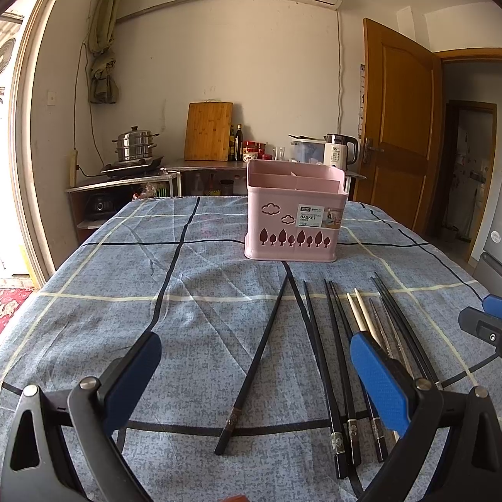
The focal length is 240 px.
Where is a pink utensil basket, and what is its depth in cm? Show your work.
Location: (293, 216)
Edge pixels: (247, 209), (343, 213)
Apparent size = sqrt((343 - 247)^2 + (213 - 209)^2) = 96 px
True size ≈ 13.8 cm
Distance from the camera = focal length * true size / apparent size = 240 * 13.8 / 96 = 34.5 cm
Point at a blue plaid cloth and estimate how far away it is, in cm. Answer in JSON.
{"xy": [104, 309], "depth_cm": 23.4}
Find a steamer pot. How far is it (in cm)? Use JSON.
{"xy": [134, 147], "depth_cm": 115.6}
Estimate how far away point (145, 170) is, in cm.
115.8
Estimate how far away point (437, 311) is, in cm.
24.9
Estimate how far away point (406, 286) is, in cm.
29.8
